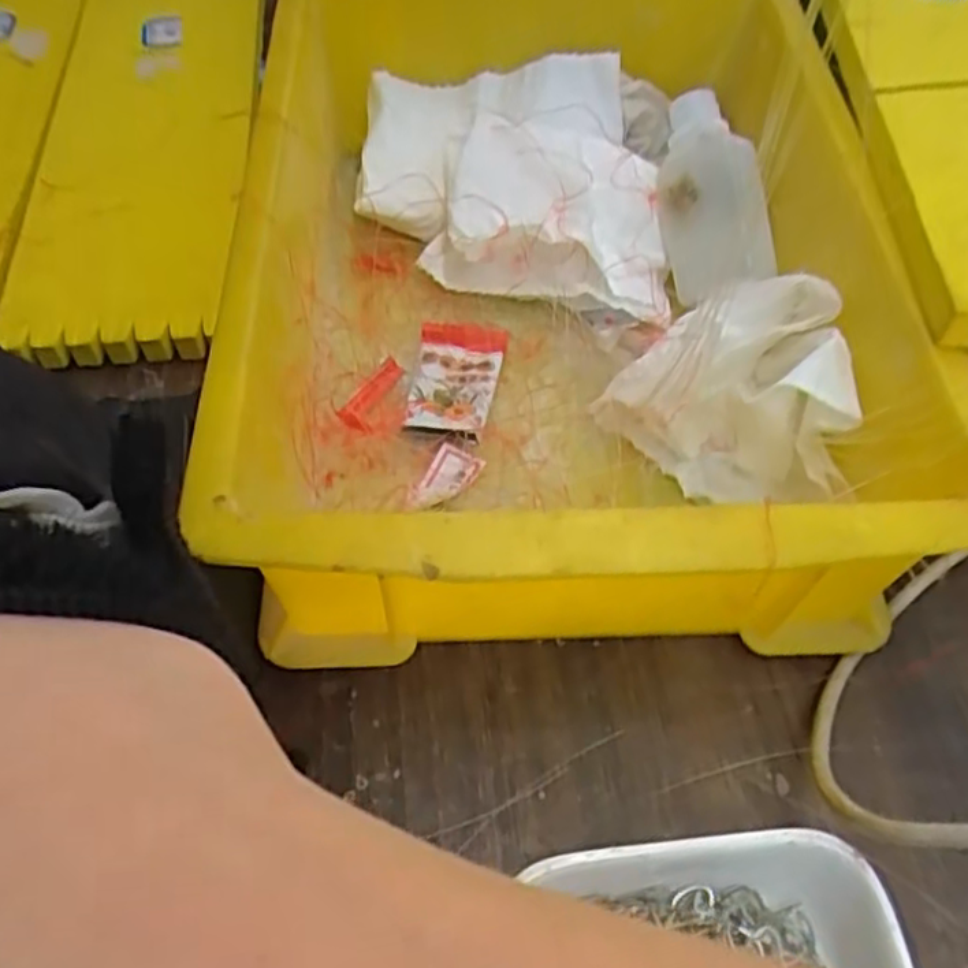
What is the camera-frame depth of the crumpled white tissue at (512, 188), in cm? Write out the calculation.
Opposite edges: (355, 188), (654, 188)
Real span across the line of sight ~ 10.9 cm
Apparent span = 654 - 355 = 299 px
Focal length ~ 840 px
Depth = focal length * real span / apparent span = 840 * 10.9 / 299 = 30.6 cm
